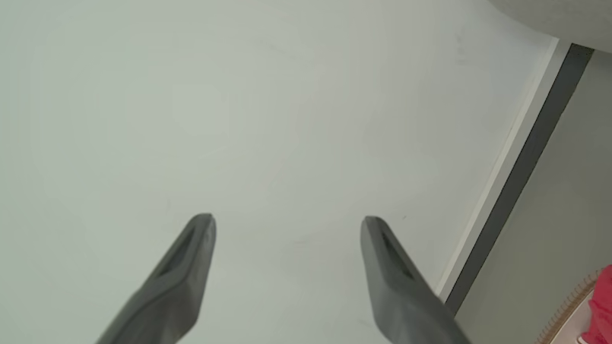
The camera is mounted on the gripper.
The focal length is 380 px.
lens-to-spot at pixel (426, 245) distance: 71.0 cm
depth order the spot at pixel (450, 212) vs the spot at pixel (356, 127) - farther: the spot at pixel (450, 212)
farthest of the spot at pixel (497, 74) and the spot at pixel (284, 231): the spot at pixel (284, 231)
